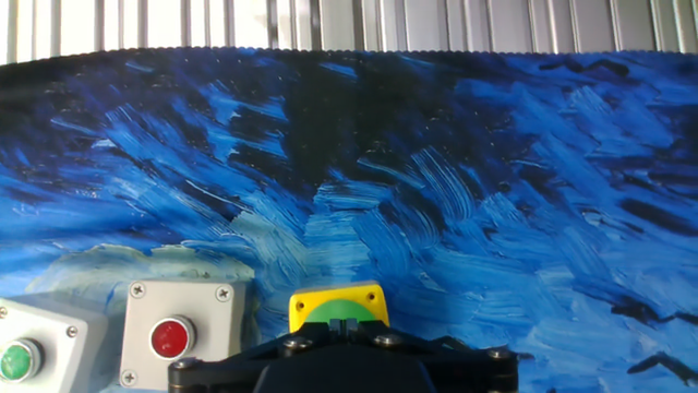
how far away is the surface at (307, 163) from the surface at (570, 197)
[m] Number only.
0.24

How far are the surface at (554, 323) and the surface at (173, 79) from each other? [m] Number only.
0.40

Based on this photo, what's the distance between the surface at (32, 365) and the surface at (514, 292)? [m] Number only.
0.37

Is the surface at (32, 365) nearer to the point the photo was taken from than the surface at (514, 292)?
yes

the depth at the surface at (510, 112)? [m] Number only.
0.45

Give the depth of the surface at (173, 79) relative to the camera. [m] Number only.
0.45

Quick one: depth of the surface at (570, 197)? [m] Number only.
0.44

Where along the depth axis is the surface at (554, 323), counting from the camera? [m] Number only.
0.43

